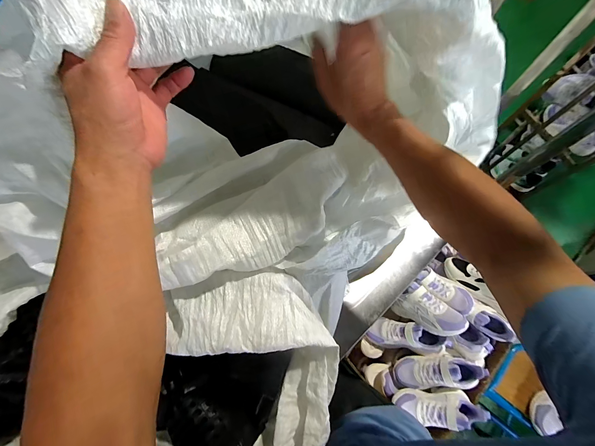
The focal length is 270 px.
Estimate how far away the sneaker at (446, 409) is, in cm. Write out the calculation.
Edges: (402, 408), (487, 411)
Actual span parallel to the image plane ≈ 24.0 cm
Span in pixels = sqrt((487 - 402)^2 + (411 - 408)^2) = 85 px
Depth = focal length * actual span / span in pixels = 270 * 24.0 / 85 = 76.2 cm
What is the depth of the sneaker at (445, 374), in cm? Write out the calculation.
Edges: (391, 372), (486, 372)
Actual span parallel to the image plane ≈ 28.2 cm
Span in pixels = 486 - 391 = 95 px
Depth = focal length * actual span / span in pixels = 270 * 28.2 / 95 = 80.1 cm
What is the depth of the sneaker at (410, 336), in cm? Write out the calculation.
Edges: (366, 330), (445, 343)
Actual span parallel to the image plane ≈ 25.8 cm
Span in pixels = sqrt((445 - 366)^2 + (343 - 330)^2) = 80 px
Depth = focal length * actual span / span in pixels = 270 * 25.8 / 80 = 87.1 cm
